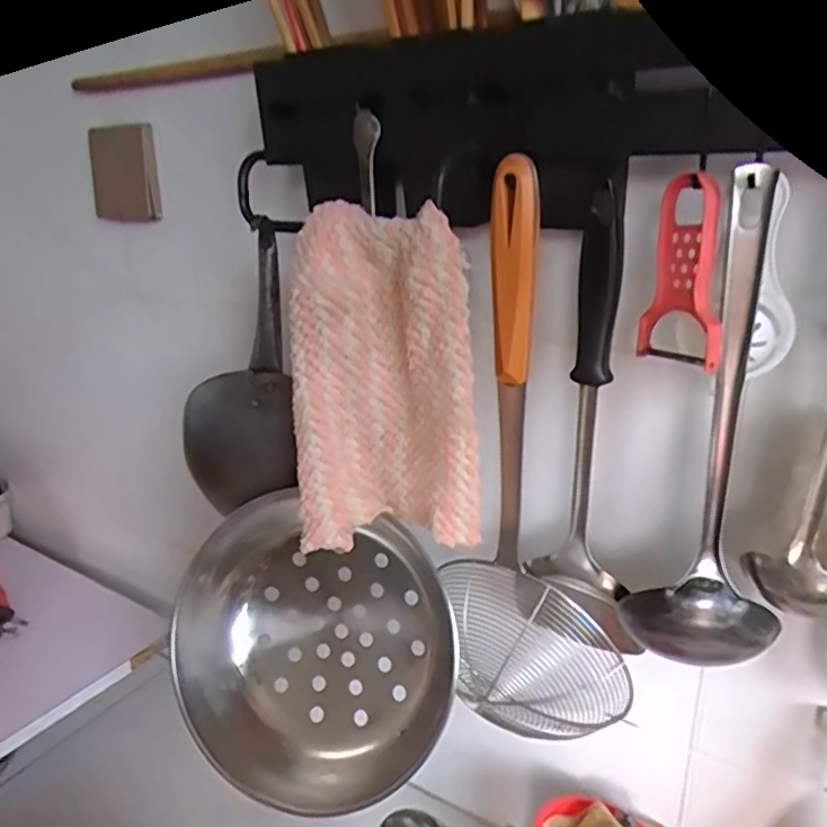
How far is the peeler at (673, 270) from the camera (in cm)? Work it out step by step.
Endpoints: (695, 171), (677, 360)
Real size ≈ 10.0 cm
Size in pixels = sqrt((695 - 677)^2 + (360 - 171)^2) = 190 px
Focal length ≈ 680 px
Distance from the camera = focal length * real size / size in pixels = 680 * 10.0 / 190 = 35.8 cm
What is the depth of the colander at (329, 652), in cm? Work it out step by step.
Endpoints: (294, 488), (294, 813)
Real size ≈ 24.6 cm
Size in pixels = 813 - 488 = 325 px
Distance from the camera = focal length * real size / size in pixels = 680 * 24.6 / 325 = 51.5 cm
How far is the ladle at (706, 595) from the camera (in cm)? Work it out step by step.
Endpoints: (737, 166), (737, 663)
Real size ≈ 27.5 cm
Size in pixels = 663 - 166 = 497 px
Distance from the camera = focal length * real size / size in pixels = 680 * 27.5 / 497 = 37.6 cm
